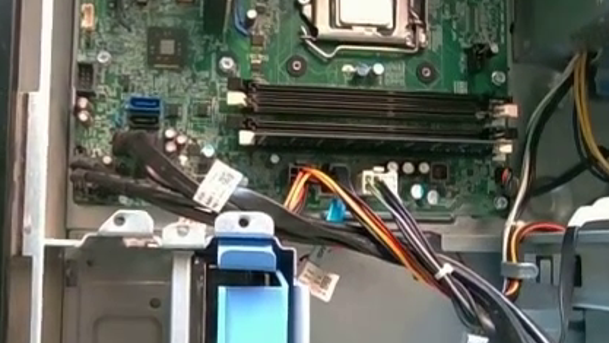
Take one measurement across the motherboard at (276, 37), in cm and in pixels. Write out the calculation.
Physical span ~ 24.4 cm
Edges: (79, 37), (507, 37)
Apparent span = 507 - 79 = 428 px
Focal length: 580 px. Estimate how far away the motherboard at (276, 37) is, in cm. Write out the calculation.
Depth = focal length * physical span / apparent span = 580 * 24.4 / 428 = 33.1 cm
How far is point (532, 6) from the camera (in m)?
0.328
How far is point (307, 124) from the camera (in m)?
0.307
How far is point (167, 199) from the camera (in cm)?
25.1
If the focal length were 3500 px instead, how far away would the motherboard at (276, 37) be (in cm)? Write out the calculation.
Depth = focal length * physical span / apparent span = 3500 * 24.4 / 428 = 199.5 cm
